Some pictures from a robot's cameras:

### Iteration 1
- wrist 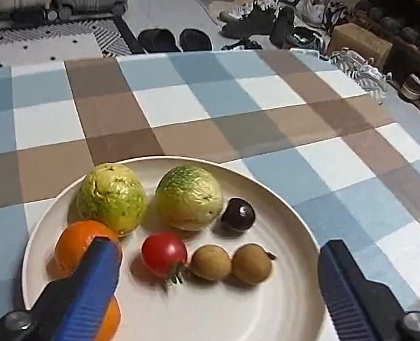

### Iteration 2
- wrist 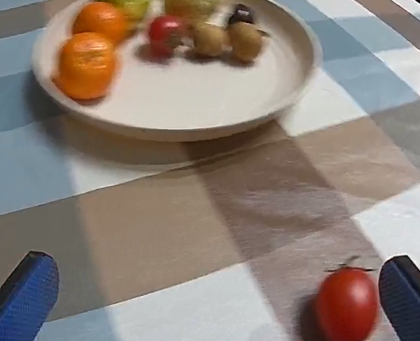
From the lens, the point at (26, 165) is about 22.0 cm away.
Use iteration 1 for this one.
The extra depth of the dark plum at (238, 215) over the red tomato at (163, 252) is 4.0 cm.
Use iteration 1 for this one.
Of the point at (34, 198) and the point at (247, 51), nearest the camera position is the point at (34, 198).
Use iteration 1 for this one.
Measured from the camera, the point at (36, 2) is 151.0 cm away.
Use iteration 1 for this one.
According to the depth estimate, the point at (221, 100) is 46.1 cm from the camera.
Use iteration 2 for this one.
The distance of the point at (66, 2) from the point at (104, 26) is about 14.8 cm.
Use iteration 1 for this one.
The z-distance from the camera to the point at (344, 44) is 163.0 cm.
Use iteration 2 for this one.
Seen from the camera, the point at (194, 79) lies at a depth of 28.1 cm.
